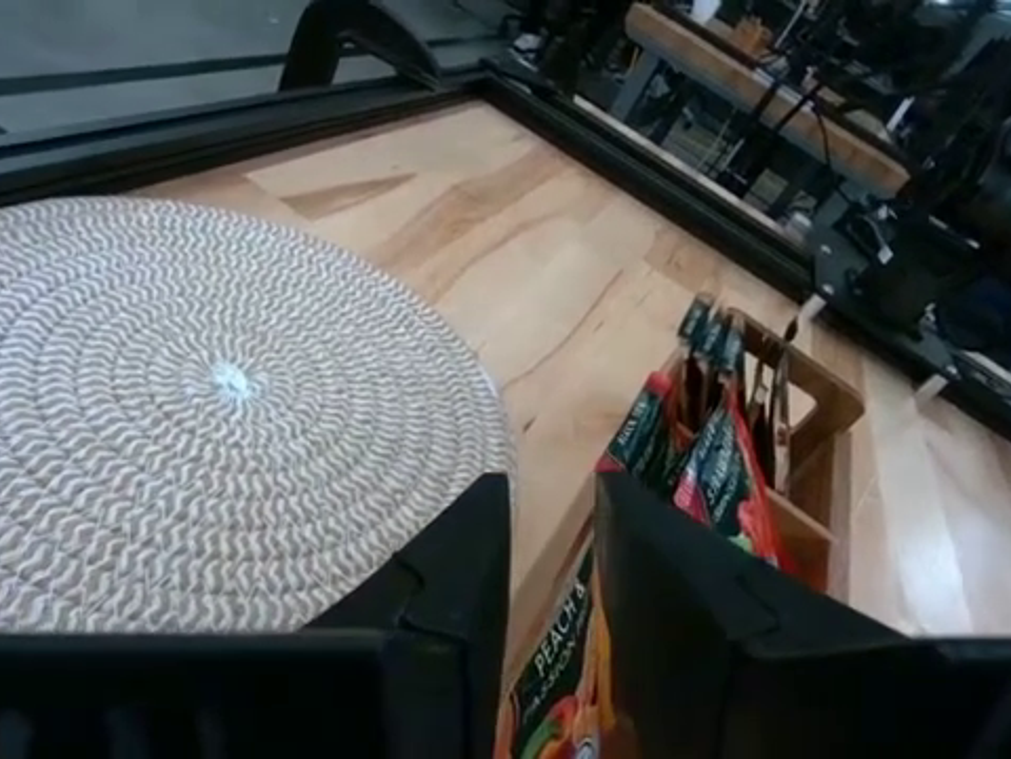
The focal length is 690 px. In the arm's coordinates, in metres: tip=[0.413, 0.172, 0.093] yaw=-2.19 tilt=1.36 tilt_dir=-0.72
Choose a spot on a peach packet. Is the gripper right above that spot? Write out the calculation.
Peach packet: pixel (552, 675)
Spot straight below the gripper: (385, 752)
Gap right in the image ~ 0.017 m
Gap up in the image ~ -0.005 m, after correcting for the viewing angle (in raw pixels, the point is above the landing spot)
Image right, in the arm's axes = (cos(yaw), sin(yaw)) = (cos(-2.19), sin(-2.19)) = (-0.580, -0.814)
Image up, in the arm's axes = (-sin(yaw), cos(yaw)) = (0.814, -0.580)
Move = gap right * image right + gap up * image up = 0.017 * (-0.580, -0.814) + (-0.005) * (0.814, -0.580) = (-0.014, -0.011) m
Goal = tip + move = (0.413, 0.172) + (-0.014, -0.011) = (0.399, 0.161) m
Length of the move = sqrt((-0.014)**2 + (-0.011)**2) = 0.018 m
Lined up (within 0.02 m)? 0.018 < 0.02, so yes
